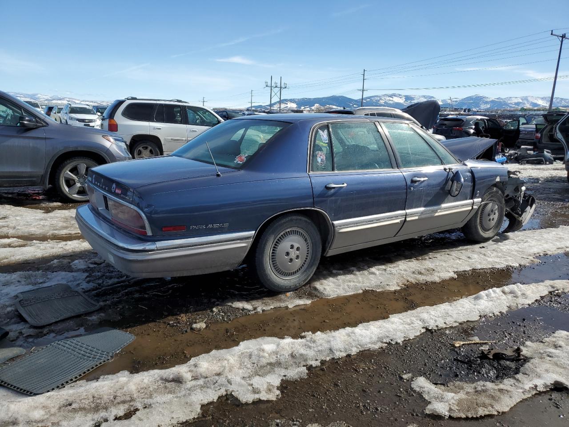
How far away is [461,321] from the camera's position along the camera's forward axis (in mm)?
3562

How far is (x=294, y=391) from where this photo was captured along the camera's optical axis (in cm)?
258

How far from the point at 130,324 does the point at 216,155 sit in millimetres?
1628

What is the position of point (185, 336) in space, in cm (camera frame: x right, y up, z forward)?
(-71, -89, 316)

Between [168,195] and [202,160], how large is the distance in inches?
34.5

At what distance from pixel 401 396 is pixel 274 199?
5.60 ft

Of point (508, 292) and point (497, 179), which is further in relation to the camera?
point (497, 179)

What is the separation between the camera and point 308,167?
3838 mm

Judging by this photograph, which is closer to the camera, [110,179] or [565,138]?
[110,179]

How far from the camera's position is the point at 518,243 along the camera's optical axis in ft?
18.8

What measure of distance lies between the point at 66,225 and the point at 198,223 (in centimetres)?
336

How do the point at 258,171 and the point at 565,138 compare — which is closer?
the point at 258,171

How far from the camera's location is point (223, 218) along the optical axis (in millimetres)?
3309

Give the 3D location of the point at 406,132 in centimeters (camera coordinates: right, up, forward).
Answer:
(132, 87, 474)

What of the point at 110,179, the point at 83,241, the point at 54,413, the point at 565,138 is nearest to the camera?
the point at 54,413

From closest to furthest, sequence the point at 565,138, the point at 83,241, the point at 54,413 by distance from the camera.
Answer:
the point at 54,413 → the point at 83,241 → the point at 565,138

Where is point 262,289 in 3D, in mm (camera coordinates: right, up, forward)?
(-197, -695, 3998)

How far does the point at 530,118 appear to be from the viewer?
104ft

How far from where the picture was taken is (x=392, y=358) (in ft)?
9.77

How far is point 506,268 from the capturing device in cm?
482

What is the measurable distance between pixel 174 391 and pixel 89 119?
990 inches

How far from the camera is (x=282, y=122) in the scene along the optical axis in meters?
4.06

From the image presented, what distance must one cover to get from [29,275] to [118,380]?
1953 mm
